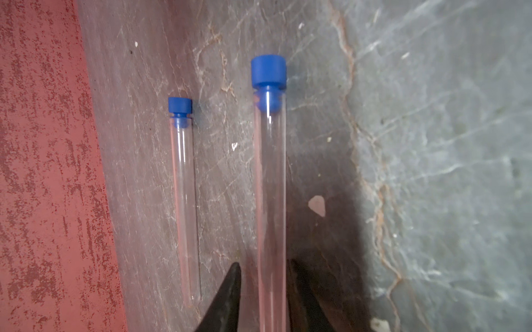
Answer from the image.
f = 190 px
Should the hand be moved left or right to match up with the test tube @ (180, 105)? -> left
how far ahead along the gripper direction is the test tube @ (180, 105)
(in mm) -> 78
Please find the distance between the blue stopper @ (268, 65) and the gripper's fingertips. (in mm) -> 91
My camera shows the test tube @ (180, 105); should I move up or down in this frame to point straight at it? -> up
